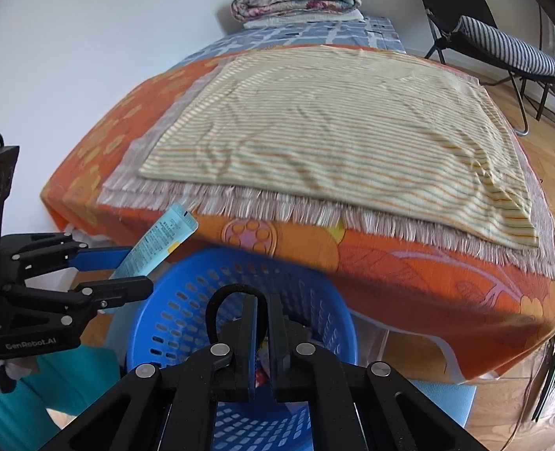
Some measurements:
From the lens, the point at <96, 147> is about 478 mm away.
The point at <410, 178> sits 208 mm from the camera.
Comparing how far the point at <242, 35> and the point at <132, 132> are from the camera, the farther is the point at <242, 35>.
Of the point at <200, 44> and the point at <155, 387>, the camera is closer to the point at <155, 387>.
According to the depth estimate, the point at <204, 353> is 72 mm from the camera.
